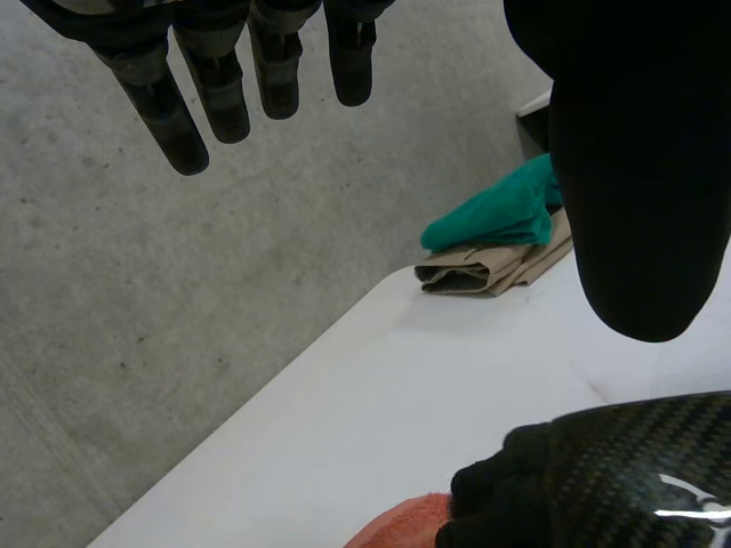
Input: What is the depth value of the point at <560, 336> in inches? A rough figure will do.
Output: 18 inches
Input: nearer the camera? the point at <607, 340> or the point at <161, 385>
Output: the point at <607, 340>
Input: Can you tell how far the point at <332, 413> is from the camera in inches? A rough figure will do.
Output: 21 inches
